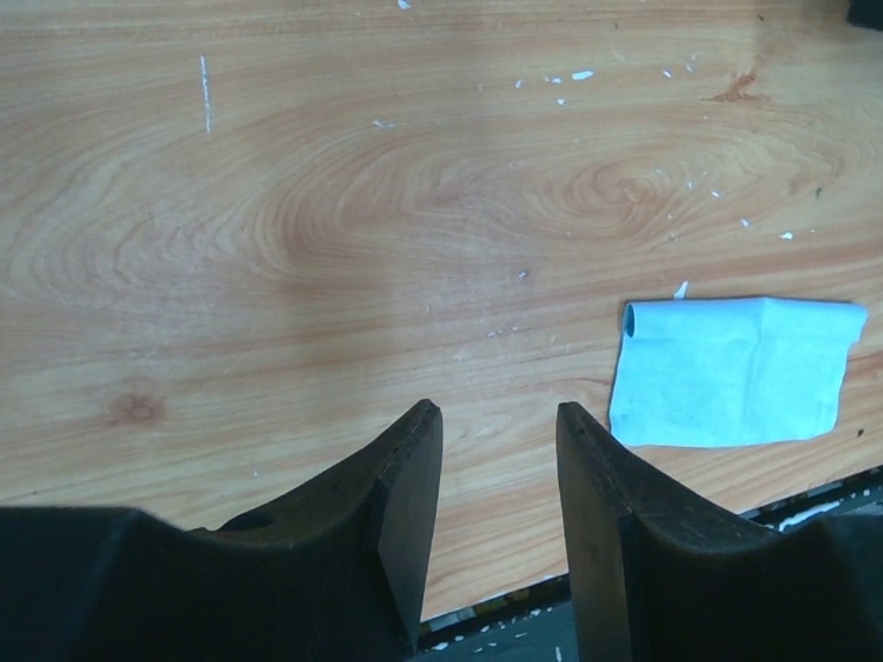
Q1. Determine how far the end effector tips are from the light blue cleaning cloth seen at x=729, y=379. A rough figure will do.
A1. 17cm

